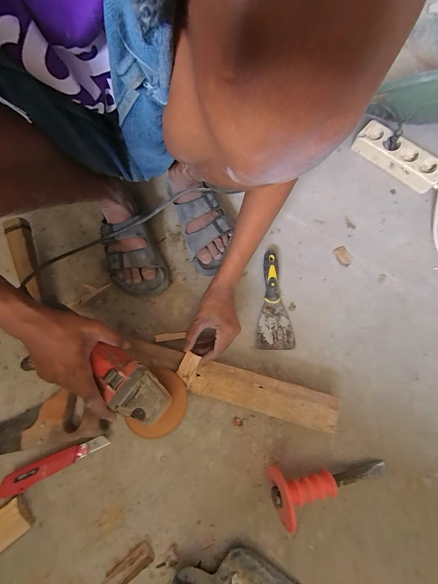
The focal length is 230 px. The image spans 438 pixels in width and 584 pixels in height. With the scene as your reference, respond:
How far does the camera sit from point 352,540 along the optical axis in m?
0.370

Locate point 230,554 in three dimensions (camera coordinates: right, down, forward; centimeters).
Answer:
(1.7, 40.8, 36.0)

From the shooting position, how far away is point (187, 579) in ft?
1.091

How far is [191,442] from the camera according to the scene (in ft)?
1.333

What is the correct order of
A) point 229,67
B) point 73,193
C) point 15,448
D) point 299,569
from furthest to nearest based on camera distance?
point 15,448, point 299,569, point 73,193, point 229,67

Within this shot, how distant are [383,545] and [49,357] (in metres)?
0.578

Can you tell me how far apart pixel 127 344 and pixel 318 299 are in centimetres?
36.7

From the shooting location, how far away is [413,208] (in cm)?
51.8

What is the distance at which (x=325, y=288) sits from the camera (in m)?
0.480

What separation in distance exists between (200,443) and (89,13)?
52.8 centimetres

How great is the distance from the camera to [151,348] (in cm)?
41.2

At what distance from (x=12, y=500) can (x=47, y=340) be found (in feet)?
0.995

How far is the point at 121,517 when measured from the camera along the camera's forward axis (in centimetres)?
38.2

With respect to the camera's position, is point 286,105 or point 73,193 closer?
point 286,105

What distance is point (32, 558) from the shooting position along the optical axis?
1.200ft

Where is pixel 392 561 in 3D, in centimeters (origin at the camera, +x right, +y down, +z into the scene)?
(27.0, 42.0, 36.3)

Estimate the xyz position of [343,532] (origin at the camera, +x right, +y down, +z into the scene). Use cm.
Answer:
(19.8, 38.4, 37.2)

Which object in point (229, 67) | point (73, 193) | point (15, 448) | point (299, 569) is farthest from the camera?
point (15, 448)

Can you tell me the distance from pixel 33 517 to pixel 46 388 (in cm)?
19.4

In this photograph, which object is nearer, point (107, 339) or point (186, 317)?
point (107, 339)

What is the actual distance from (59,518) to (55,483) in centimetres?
5.1

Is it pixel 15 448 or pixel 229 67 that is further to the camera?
pixel 15 448

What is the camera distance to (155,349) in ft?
1.348
